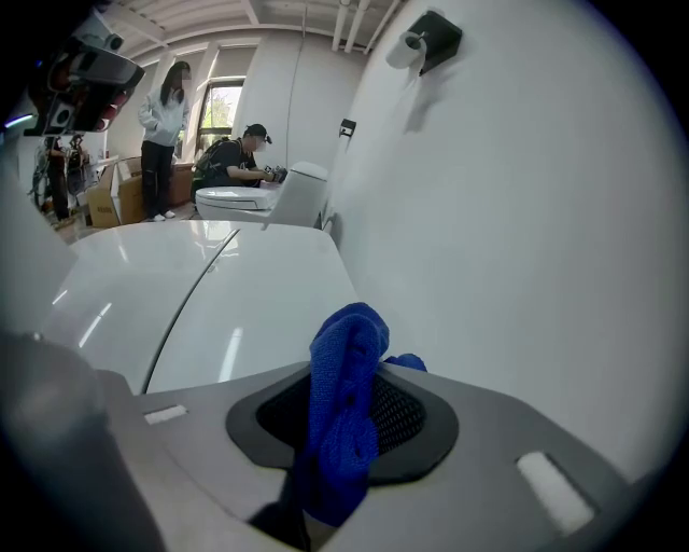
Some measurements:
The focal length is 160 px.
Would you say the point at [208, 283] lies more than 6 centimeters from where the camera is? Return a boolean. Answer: True
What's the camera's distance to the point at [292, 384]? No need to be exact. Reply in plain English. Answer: The camera is separated from the point at [292, 384] by 7 centimeters.
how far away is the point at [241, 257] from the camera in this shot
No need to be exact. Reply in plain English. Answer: The point at [241, 257] sits 21 centimeters from the camera.
